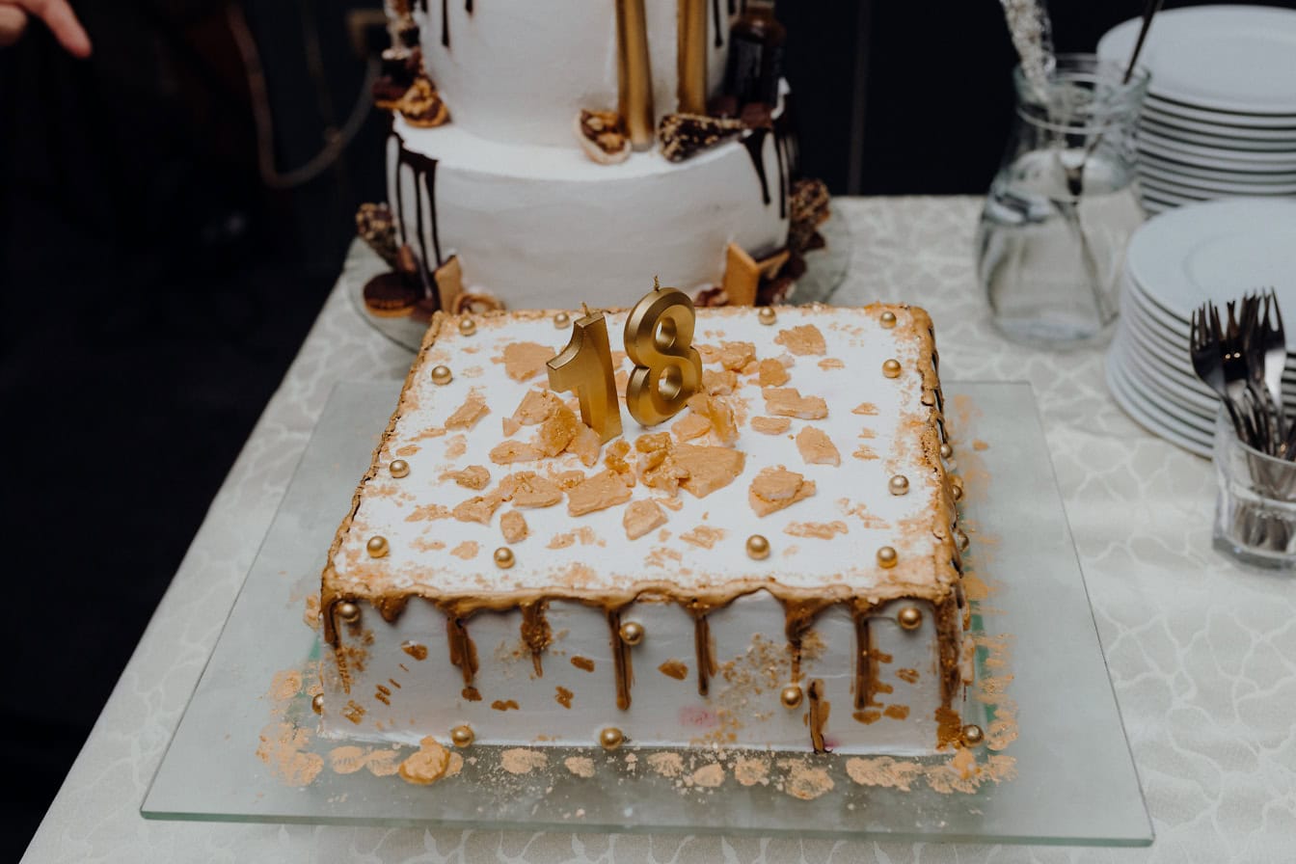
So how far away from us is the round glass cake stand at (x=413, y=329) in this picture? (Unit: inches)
47.5 in
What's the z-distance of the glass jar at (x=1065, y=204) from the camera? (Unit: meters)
1.200 m
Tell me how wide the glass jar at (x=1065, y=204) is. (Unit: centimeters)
10.3 cm
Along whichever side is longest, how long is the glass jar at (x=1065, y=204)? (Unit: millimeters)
193 mm
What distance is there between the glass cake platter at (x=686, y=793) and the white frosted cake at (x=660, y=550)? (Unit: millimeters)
117 mm
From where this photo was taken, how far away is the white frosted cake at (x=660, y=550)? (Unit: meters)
0.896 m
